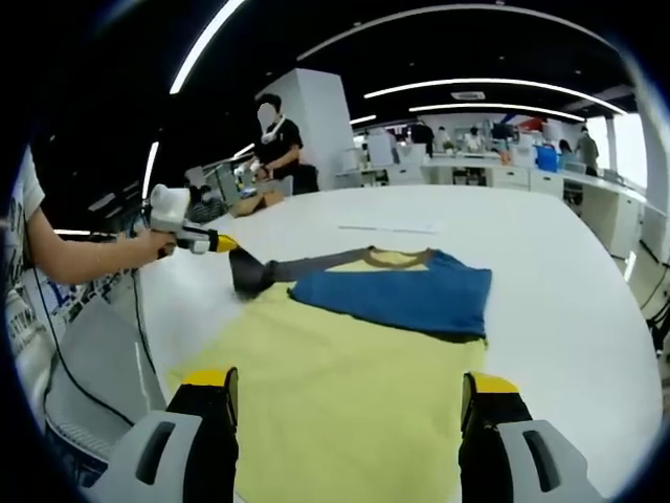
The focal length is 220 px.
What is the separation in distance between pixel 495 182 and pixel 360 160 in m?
1.708

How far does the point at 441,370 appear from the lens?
6.78 inches

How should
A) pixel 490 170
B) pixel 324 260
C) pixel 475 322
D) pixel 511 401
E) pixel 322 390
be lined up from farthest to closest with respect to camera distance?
pixel 490 170, pixel 324 260, pixel 475 322, pixel 322 390, pixel 511 401

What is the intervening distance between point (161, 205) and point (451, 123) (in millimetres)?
6368

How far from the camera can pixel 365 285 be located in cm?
32.3

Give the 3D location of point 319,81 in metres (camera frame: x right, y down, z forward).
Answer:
(-0.417, -3.013, 2.606)

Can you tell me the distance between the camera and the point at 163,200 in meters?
0.250

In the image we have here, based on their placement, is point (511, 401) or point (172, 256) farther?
point (172, 256)

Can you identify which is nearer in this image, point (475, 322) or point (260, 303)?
point (475, 322)

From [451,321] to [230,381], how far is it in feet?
0.741

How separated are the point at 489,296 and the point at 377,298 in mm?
158

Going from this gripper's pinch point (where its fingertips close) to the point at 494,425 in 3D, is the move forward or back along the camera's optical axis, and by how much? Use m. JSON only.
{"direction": "back", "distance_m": 0.078}

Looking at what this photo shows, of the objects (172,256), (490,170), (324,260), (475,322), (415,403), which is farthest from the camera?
(490,170)

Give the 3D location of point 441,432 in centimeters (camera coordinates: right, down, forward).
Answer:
(7.2, 12.3, 12.3)

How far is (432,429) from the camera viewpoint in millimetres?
128

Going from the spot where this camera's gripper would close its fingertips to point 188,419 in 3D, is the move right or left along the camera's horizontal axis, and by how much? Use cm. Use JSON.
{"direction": "left", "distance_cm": 6.7}

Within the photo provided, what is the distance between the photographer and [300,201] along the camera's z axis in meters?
1.183

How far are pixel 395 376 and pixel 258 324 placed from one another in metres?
0.202

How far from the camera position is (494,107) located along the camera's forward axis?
3.544 meters

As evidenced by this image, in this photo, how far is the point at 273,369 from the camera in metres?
0.218

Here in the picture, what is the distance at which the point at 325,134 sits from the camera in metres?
2.836

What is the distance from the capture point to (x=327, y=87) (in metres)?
2.755

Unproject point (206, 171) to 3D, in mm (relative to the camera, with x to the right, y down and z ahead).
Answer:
(-3567, -2509, 4494)

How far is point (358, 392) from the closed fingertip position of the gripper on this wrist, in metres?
0.071

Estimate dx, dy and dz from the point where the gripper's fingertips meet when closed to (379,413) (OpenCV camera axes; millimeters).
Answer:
(16, 62, 25)

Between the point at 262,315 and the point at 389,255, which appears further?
the point at 389,255

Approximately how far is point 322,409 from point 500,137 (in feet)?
20.213
